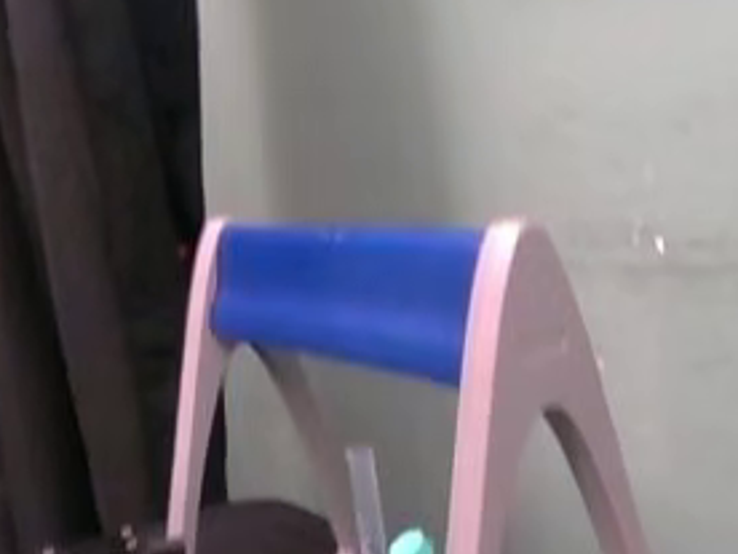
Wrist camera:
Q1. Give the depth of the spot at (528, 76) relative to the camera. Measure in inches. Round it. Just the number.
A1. 38

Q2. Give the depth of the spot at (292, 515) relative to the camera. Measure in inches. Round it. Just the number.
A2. 35

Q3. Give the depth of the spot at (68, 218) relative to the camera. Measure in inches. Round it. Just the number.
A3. 39

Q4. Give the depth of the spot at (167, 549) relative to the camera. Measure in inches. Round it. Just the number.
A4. 21

